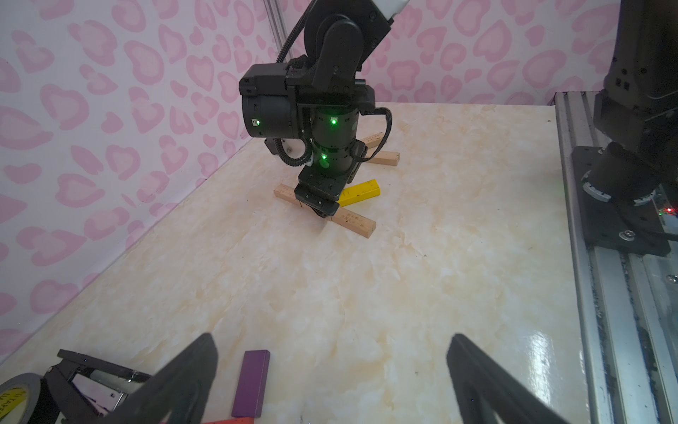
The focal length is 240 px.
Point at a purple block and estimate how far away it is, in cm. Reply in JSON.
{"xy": [248, 402], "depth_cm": 25.8}
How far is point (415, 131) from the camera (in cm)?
55.6
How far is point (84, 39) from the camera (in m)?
0.412
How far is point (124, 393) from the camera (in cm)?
28.1
